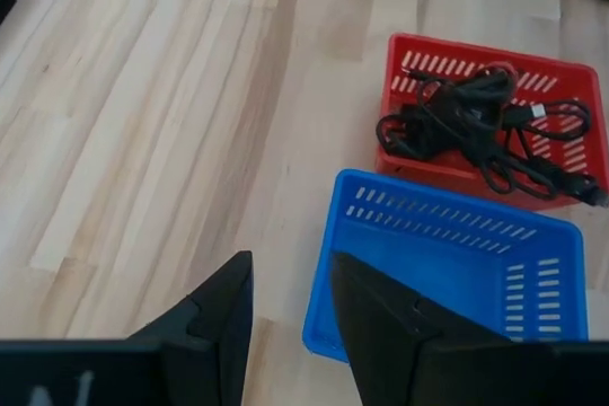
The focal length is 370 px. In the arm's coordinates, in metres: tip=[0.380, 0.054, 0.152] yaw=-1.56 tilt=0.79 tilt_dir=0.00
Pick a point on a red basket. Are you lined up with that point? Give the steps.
Red basket: pixel (555, 79)
Where the gripper would land if lowered straight down: (274, 333)
Offset right in the picture ~ 0.214 m
Offset up in the picture ~ 0.175 m
Picture right, in the arm's axes = (cos(yaw), sin(yaw)) = (cos(-1.56), sin(-1.56)) = (0.011, -1.000)
Picture up, in the arm's axes = (-sin(yaw), cos(yaw)) = (1.000, 0.011)
Move = offset right * picture right + offset up * picture up = 0.214 * (0.011, -1.000) + 0.175 * (1.000, 0.011) = (0.177, -0.212) m
Goal = tip + move = (0.380, 0.054) + (0.177, -0.212) = (0.557, -0.158) m
Length of the move = sqrt(0.177**2 + (-0.212)**2) = 0.276 m
Lined up (within 0.02 m)? 0.276 >= 0.02, so no
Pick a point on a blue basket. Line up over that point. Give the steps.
Blue basket: pixel (490, 257)
Where the gripper would land if lowered straight down: (274, 333)
Offset right in the picture ~ 0.161 m
Offset up in the picture ~ 0.051 m
Picture right, in the arm's axes = (cos(yaw), sin(yaw)) = (cos(-1.56), sin(-1.56)) = (0.011, -1.000)
Picture up, in the arm's axes = (-sin(yaw), cos(yaw)) = (1.000, 0.011)
Move = offset right * picture right + offset up * picture up = 0.161 * (0.011, -1.000) + 0.051 * (1.000, 0.011) = (0.053, -0.160) m
Goal = tip + move = (0.380, 0.054) + (0.053, -0.160) = (0.433, -0.106) m
Length of the move = sqrt(0.053**2 + (-0.160)**2) = 0.169 m
Lined up to begin with (within 0.02 m)? 0.169 >= 0.02, so no
